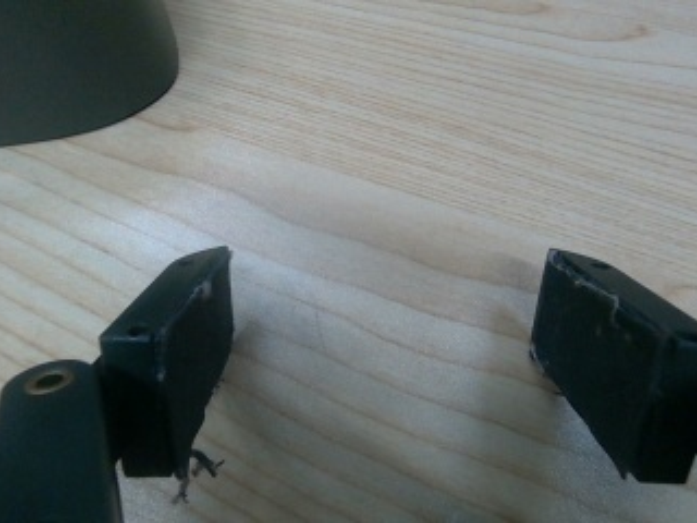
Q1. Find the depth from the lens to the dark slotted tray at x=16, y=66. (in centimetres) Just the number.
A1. 15.5

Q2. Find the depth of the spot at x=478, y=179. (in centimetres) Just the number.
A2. 17.2

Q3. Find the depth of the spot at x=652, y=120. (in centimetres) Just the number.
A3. 18.2

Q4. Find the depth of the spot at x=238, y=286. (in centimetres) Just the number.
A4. 15.7

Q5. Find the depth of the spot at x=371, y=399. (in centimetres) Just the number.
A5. 14.0

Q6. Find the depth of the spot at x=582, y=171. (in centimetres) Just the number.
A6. 17.3

